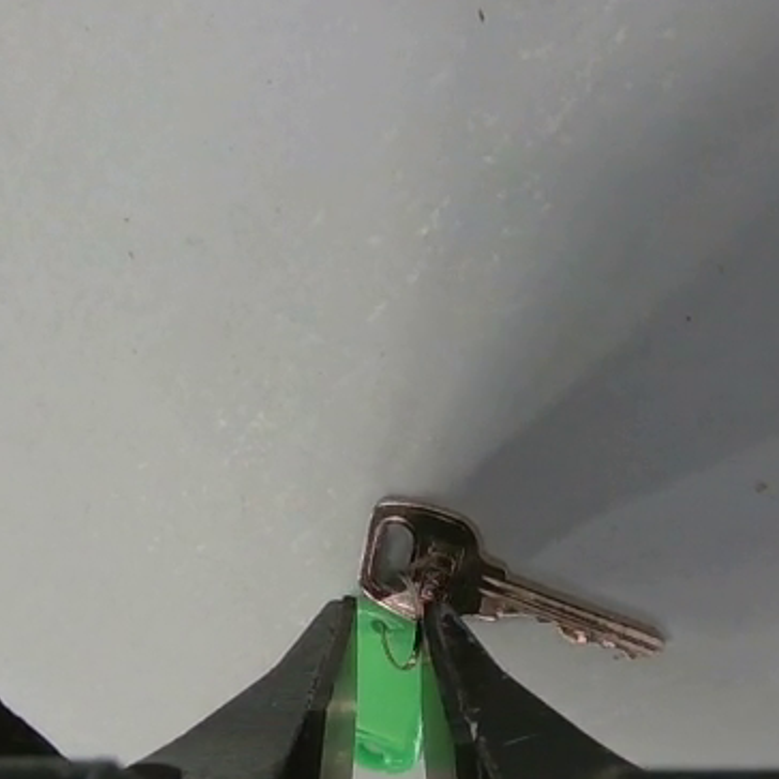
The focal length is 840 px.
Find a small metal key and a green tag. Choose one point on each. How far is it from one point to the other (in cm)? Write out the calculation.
Small metal key: at (525, 602), depth ≈ 14.4 cm
Green tag: at (386, 715), depth ≈ 17.1 cm
Difference across the image ≈ 3.5 cm
Depth difference = 17.1 - 14.4 = 2.7 cm
Total distance = sqrt(difference across the image^2 + depth difference^2) = sqrt(3.5^2 + 2.7^2) = 4.4 cm
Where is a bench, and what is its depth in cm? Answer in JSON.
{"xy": [22, 255], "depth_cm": 14.4}
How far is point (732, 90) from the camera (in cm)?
9.5
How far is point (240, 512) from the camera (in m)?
0.159
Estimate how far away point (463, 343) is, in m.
0.124
